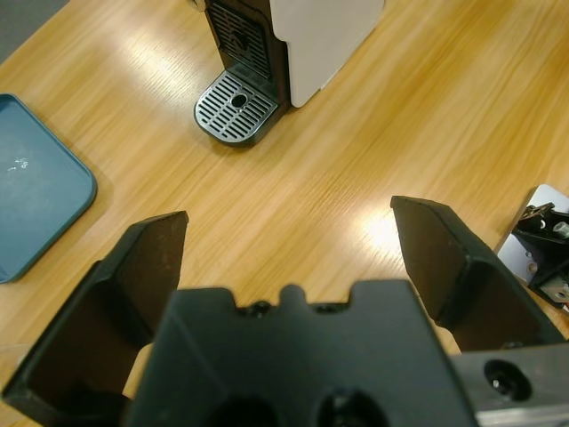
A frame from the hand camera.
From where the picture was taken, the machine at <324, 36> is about 26.3cm away.
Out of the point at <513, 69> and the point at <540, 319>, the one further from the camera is the point at <513, 69>.
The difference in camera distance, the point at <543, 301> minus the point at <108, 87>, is -9.0cm.
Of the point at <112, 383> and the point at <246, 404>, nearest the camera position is the point at <246, 404>.
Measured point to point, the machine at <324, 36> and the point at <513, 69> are 26.0cm apart.
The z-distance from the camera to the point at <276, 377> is 4.4cm.
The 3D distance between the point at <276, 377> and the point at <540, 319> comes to 6.4cm.
